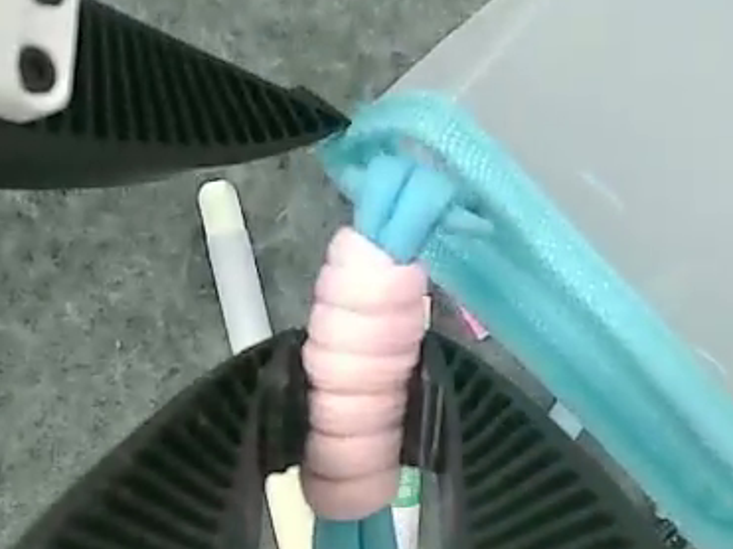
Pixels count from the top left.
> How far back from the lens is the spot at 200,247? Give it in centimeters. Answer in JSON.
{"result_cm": 26.6}
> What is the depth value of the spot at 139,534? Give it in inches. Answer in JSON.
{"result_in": 3.7}
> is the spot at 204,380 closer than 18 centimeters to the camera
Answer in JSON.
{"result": true}
